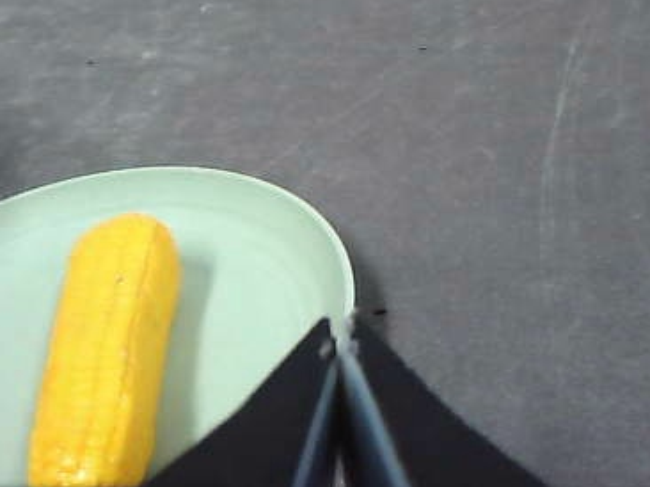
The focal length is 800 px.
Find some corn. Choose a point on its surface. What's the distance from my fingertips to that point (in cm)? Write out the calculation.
Where the fingertips would meet: at (340, 337), depth ≈ 13.4 cm
Corn: at (96, 411), depth ≈ 23.8 cm
Forward = object depth − fingertip depth = 23.8 − 13.4 = 10.4 cm
Right of the fingertips ≈ -7.2 cm
Down from the fingertips ≈ 4.2 cm
Straight-line distance = √(forward² + right² + down²) = √(10.4² + (-7.2)² + 4.2²) = 13.3 cm
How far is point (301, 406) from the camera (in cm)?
9.8
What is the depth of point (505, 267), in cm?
32.9
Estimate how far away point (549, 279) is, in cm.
32.0
